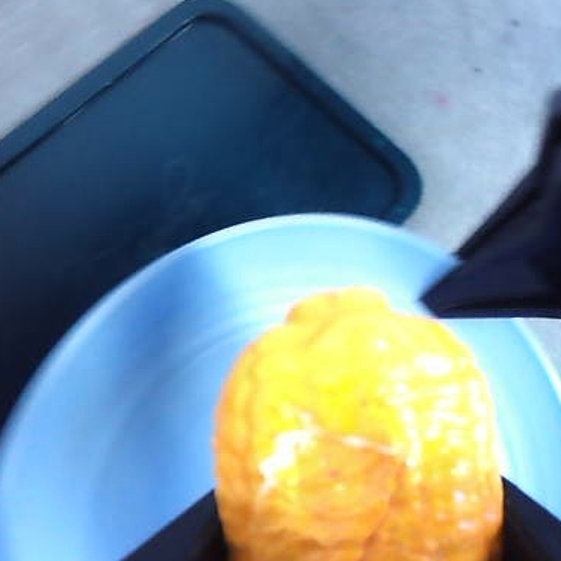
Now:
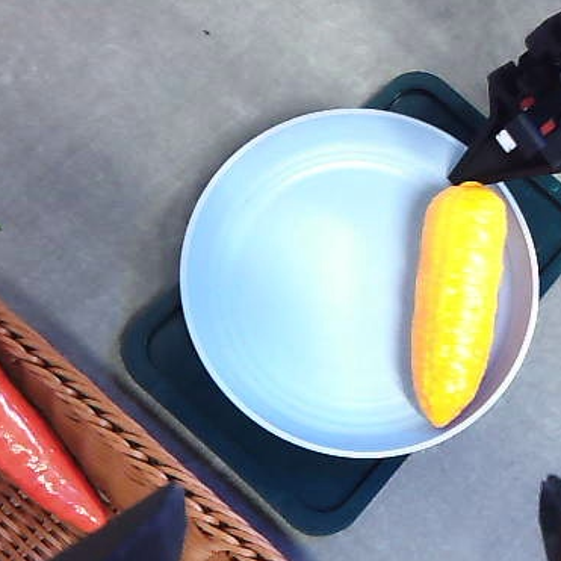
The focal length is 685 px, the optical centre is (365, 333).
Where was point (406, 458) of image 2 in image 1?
hidden
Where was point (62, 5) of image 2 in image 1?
out of view
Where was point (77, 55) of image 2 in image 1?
out of view
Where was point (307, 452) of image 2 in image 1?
hidden
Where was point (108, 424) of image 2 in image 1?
out of view
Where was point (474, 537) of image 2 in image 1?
out of view
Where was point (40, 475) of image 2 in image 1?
out of view
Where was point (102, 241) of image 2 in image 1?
out of view
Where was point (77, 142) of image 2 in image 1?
out of view
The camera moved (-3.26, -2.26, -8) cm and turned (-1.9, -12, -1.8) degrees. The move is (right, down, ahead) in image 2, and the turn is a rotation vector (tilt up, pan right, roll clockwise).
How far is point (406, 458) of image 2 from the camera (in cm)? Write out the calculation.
Same point in image 1: hidden, so can't triangulate
Estimated depth ~ 39.5 cm
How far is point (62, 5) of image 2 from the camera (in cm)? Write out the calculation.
Same point in image 1: out of view, so can't triangulate
Estimated depth ~ 43.8 cm
